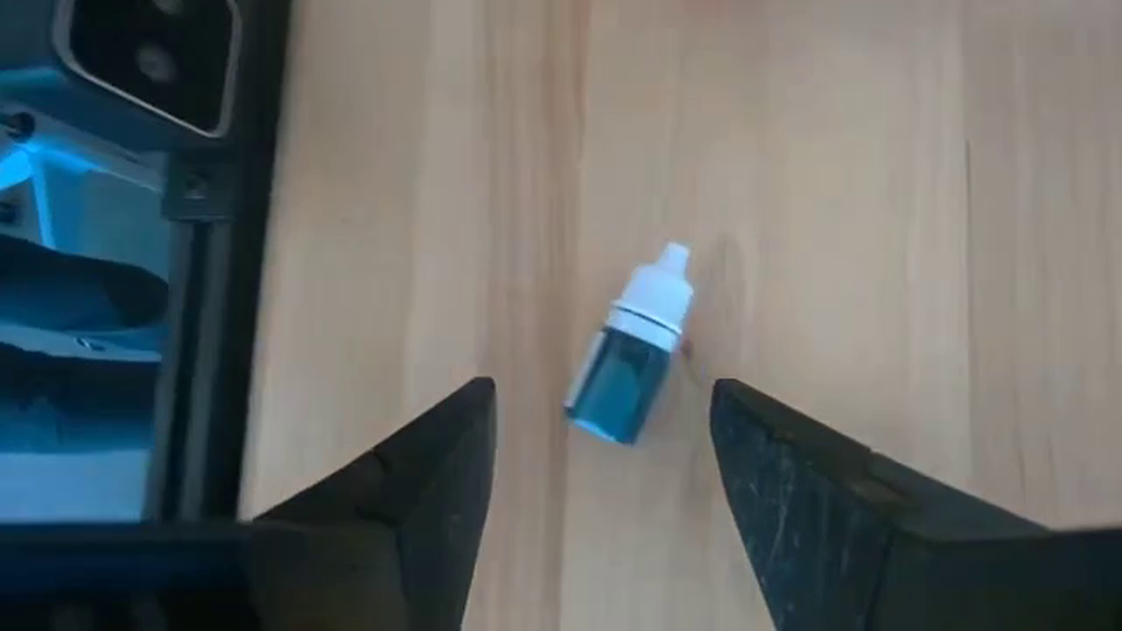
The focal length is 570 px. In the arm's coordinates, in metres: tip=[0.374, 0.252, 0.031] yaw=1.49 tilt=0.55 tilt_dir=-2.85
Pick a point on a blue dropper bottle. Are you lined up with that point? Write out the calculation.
Blue dropper bottle: pixel (626, 370)
Spot straight below the gripper: (625, 410)
Offset right in the picture ≈ 0.000 m
Offset up in the picture ≈ 0.009 m
Picture right, in the arm's axes = (cos(yaw), sin(yaw)) = (cos(1.49), sin(1.49)) = (0.081, 0.997)
Picture up, in the arm's axes = (-sin(yaw), cos(yaw)) = (-0.997, 0.081)
Move = offset right * picture right + offset up * picture up = 0.000 * (0.081, 0.997) + 0.009 * (-0.997, 0.081) = (-0.009, 0.001) m
Target = tip + move = (0.374, 0.252) + (-0.009, 0.001) = (0.365, 0.253) m
Length of the move = sqrt((-0.009)^2 + 0.001^2) = 0.009 m
Lined up (within 0.02 m)? 0.009 < 0.02, so yes
